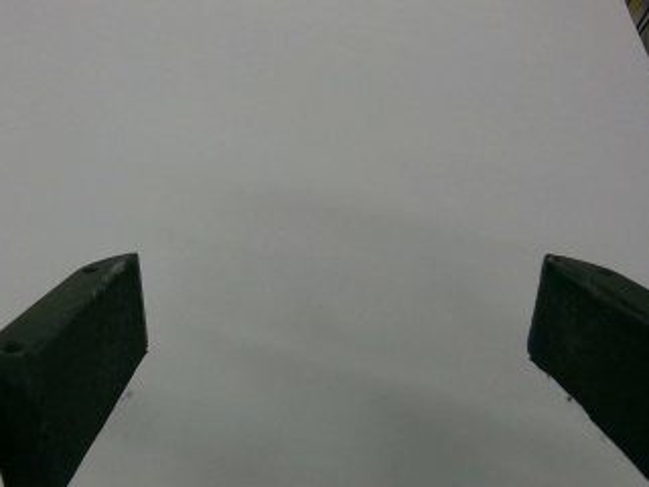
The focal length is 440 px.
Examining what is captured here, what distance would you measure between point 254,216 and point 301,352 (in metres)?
0.057

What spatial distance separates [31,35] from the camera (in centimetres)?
22.7

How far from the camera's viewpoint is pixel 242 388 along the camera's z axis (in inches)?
4.93

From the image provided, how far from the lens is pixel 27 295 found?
0.135m

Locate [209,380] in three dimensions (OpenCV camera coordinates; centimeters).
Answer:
(-3.3, 4.0, 12.5)

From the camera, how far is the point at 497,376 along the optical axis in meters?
0.136

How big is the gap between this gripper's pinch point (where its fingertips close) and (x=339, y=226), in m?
0.055

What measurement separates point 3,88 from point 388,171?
0.604ft

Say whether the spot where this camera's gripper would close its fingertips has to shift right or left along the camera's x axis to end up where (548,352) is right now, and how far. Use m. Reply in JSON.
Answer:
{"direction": "right", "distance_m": 0.042}

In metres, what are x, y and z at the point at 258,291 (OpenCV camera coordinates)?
(-0.022, 0.016, 0.145)

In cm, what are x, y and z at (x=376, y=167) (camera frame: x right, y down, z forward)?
(2.2, -3.2, 18.9)

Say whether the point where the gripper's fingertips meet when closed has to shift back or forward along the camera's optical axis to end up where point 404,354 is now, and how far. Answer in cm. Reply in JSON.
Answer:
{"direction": "forward", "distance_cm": 2.5}

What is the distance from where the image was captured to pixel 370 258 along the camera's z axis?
15.9cm

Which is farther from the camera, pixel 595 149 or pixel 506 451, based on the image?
pixel 595 149

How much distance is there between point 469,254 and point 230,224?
0.291ft

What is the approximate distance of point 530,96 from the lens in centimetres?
23.6

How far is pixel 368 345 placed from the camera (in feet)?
0.452

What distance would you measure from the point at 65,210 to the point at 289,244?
0.084 metres

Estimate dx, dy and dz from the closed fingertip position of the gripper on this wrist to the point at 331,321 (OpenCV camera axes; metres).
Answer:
(0.000, 0.019, 0.029)

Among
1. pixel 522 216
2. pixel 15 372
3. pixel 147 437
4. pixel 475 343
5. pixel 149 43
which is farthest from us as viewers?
pixel 149 43

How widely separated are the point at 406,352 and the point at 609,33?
276 millimetres

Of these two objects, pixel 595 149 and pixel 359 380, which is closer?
pixel 359 380

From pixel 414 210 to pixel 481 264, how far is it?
0.033m

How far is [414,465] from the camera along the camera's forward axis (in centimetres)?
11.8

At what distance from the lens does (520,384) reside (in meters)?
0.136

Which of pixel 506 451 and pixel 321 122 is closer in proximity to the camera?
pixel 506 451

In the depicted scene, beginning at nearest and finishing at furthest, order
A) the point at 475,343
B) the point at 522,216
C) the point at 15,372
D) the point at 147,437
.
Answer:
the point at 15,372, the point at 147,437, the point at 475,343, the point at 522,216
